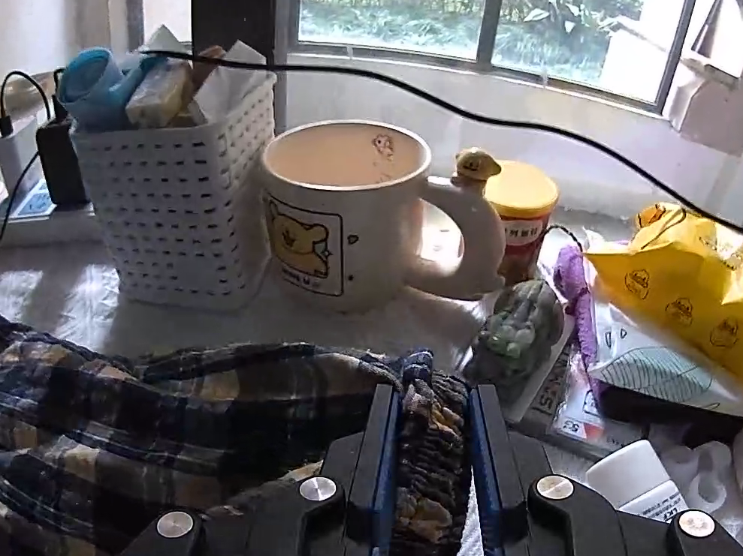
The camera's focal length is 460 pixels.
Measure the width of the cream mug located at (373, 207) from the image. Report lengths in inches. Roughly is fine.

5 inches

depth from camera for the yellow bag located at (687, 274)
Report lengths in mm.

207 millimeters

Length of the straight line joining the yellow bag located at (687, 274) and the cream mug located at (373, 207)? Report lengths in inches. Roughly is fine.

6 inches

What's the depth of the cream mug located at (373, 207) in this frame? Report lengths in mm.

221 millimeters

